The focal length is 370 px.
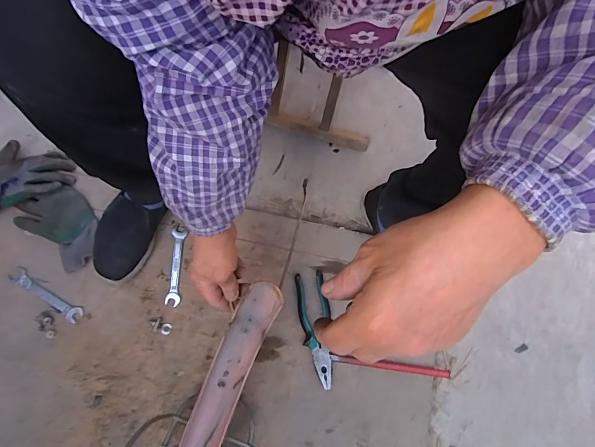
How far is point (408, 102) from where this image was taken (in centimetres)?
82.9

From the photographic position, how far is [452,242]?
0.685 ft

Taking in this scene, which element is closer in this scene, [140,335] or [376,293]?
[376,293]

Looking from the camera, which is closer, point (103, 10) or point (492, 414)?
point (103, 10)

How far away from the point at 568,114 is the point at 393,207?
39.4 centimetres

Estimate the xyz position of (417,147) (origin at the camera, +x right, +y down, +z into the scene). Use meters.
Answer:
(0.253, -0.160, 0.784)

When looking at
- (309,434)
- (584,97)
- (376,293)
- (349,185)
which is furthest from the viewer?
(349,185)

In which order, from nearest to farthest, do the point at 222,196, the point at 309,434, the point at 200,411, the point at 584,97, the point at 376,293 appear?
1. the point at 584,97
2. the point at 376,293
3. the point at 222,196
4. the point at 200,411
5. the point at 309,434

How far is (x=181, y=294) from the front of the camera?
67.7 centimetres

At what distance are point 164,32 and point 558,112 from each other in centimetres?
24.0

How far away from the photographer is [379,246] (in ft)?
0.793

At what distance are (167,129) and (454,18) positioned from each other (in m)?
0.258

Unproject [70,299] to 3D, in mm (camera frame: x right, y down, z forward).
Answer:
(-415, 138, 678)

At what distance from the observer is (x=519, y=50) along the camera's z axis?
22.6cm

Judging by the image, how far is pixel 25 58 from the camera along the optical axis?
288mm

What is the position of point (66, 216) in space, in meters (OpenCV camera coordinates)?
(-0.431, -0.012, 0.692)

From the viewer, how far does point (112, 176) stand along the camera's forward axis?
466 millimetres

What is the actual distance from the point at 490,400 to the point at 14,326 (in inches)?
33.92

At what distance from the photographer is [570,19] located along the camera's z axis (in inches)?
7.89

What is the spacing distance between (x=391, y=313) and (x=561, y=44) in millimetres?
179

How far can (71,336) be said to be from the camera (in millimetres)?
663

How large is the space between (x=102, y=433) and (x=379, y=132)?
0.765 m

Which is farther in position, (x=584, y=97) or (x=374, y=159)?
(x=374, y=159)
